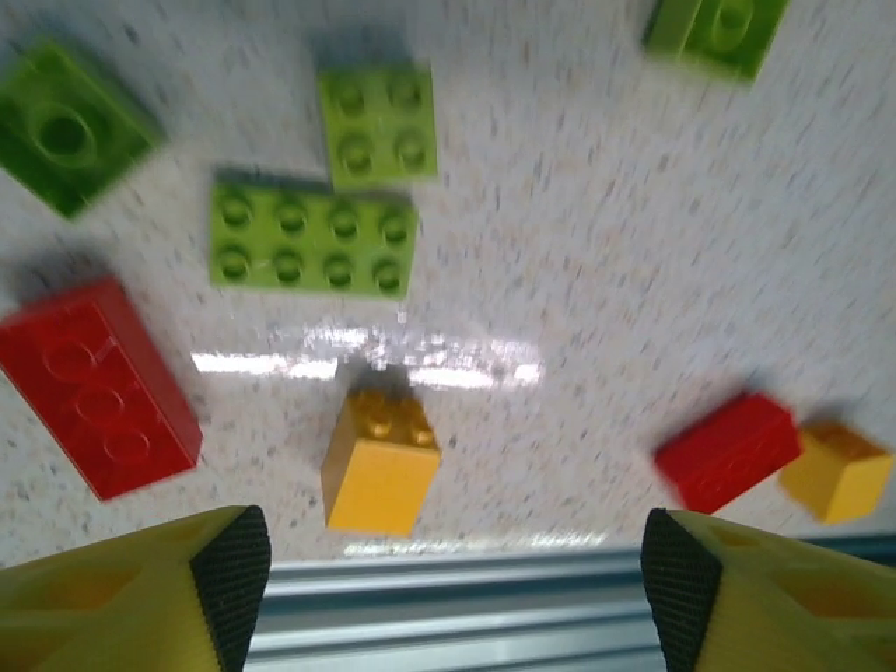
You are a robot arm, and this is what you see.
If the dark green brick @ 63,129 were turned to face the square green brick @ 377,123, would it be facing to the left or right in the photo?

Right

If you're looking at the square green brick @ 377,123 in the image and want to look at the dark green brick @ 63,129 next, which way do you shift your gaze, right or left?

Left

